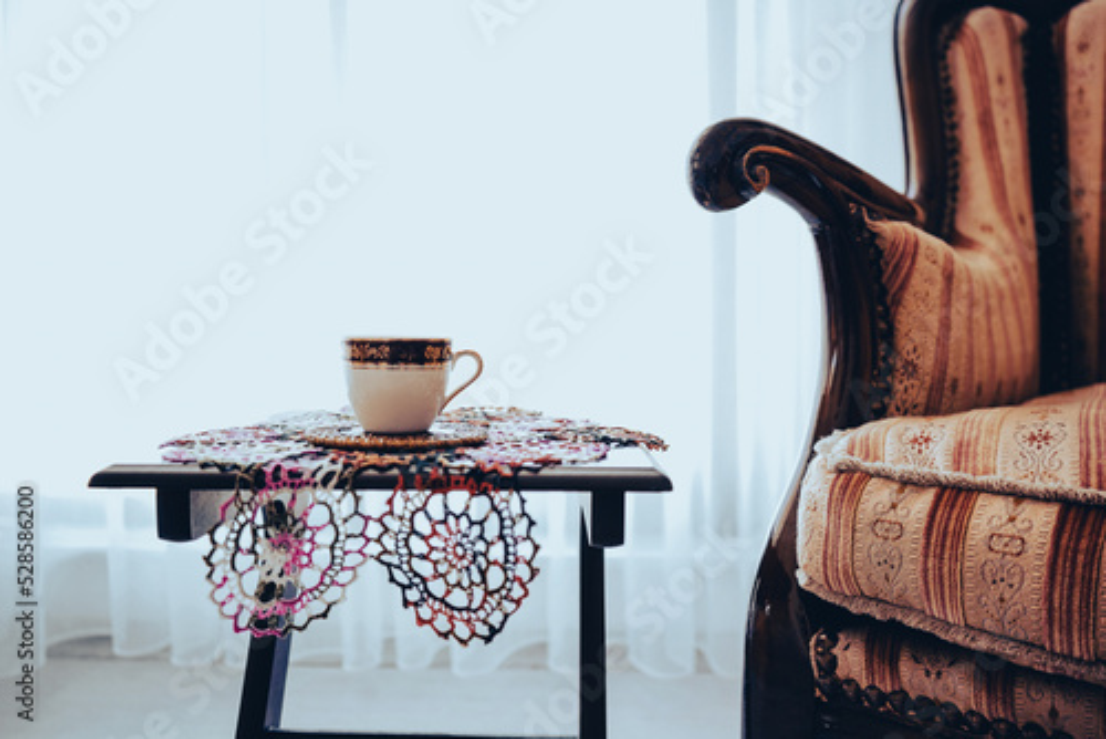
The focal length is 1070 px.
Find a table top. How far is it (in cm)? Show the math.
Pixel: (213, 487)
Endpoints: (89, 483), (669, 483)
Span in the image = 669 − 89 = 580 px
True span ≈ 40.7 cm
Distance from the camera = focal length × true span ÷ span in the image = 1070 × 40.7 ÷ 580 = 75.1 cm
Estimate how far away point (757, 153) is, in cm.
95.5
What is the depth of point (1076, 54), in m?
1.232
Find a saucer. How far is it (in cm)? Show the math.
Pixel: (397, 441)
Endpoints: (304, 439), (485, 436)
Span in the image = √((485 − 304)² + (439 − 436)²) = 181 px
True span ≈ 14.7 cm
Distance from the camera = focal length × true span ÷ span in the image = 1070 × 14.7 ÷ 181 = 86.9 cm
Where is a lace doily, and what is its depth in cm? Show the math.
Pixel: (414, 529)
Endpoints: (211, 534), (662, 445)
Span in the image = √((662 − 211)² + (534 − 445)²) = 460 px
True span ≈ 33.1 cm
Distance from the camera = focal length × true span ÷ span in the image = 1070 × 33.1 ÷ 460 = 77.0 cm
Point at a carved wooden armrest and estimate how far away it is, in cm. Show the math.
Pixel: (786, 175)
Endpoints: (693, 151), (921, 209)
Span in the image = √((921 − 693)² + (209 − 151)²) = 235 px
True span ≈ 21.2 cm
Distance from the camera = focal length × true span ÷ span in the image = 1070 × 21.2 ÷ 235 = 96.5 cm
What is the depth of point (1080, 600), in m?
0.720
